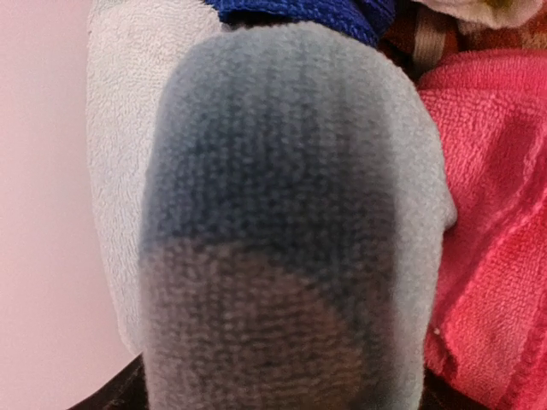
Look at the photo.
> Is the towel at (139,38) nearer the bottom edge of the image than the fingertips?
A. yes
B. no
B
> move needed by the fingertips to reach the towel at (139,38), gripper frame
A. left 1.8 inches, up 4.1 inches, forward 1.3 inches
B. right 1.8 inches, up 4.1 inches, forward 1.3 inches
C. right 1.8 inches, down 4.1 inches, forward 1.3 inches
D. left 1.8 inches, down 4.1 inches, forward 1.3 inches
A
